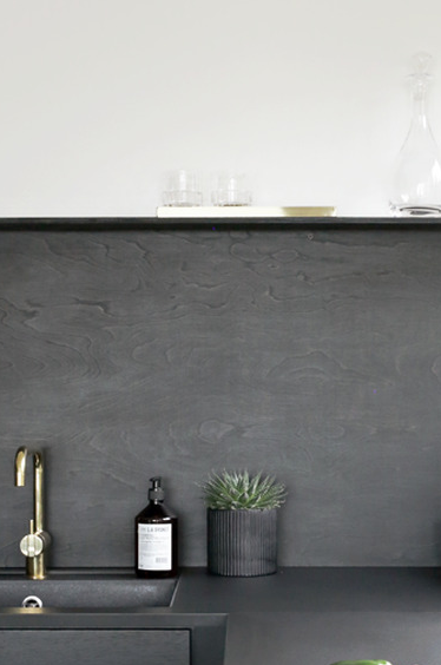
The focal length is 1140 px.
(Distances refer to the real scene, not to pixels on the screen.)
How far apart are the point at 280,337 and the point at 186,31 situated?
28.4 inches

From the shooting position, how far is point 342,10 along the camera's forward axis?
2.59m

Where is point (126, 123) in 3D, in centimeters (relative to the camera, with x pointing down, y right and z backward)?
(-47, -21, -257)

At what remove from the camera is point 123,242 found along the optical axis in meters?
2.56

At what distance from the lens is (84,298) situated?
256 centimetres

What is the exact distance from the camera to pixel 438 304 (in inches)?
100

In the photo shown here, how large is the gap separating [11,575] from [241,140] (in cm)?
108

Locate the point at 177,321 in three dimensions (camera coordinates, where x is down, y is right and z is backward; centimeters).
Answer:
(-2, -10, -255)

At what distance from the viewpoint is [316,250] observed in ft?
8.38

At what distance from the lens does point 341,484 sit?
252cm

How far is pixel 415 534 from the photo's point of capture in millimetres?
2513

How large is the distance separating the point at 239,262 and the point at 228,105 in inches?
13.9

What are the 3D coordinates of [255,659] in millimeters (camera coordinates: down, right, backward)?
(477, 51, -1649)

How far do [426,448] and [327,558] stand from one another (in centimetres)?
33

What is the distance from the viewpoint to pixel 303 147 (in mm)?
2567

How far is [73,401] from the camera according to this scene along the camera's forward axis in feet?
8.36

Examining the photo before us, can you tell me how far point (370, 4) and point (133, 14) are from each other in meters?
0.53

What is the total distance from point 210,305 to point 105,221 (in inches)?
11.8
